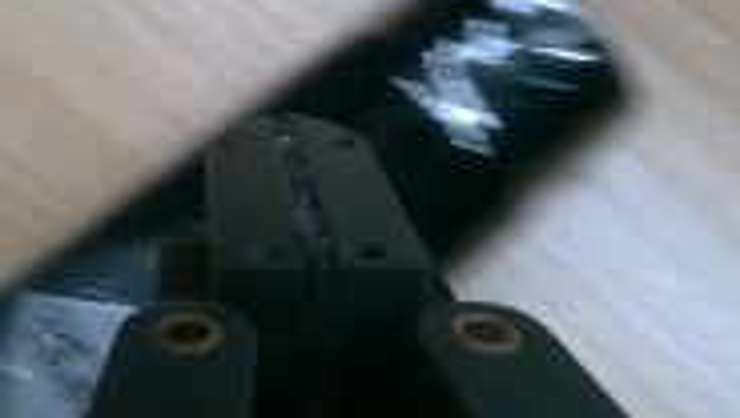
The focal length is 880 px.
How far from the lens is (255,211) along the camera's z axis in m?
0.087

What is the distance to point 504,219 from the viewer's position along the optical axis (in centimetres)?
15.9

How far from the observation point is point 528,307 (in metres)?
0.158

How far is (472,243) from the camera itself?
0.158 metres

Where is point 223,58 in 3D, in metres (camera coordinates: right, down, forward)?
(-0.027, -0.028, 0.158)

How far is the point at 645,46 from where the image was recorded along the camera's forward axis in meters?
0.164

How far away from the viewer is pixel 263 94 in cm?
15.8

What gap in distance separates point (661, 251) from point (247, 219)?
96 mm

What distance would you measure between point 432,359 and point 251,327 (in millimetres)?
15

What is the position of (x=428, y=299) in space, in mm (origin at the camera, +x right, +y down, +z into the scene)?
(5, 8, 83)

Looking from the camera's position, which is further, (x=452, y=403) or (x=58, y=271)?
(x=58, y=271)

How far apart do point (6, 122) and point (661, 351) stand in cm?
12.2

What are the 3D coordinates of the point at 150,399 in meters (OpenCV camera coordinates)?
(-0.016, 0.014, 0.064)

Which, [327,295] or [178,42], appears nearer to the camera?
[327,295]

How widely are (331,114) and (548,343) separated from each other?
0.086m

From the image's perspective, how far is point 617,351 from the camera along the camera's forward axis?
0.158 meters

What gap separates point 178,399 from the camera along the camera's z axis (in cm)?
6.4

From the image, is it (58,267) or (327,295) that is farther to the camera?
(58,267)

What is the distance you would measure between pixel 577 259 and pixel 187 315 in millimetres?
98

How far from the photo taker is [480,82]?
15.9 cm
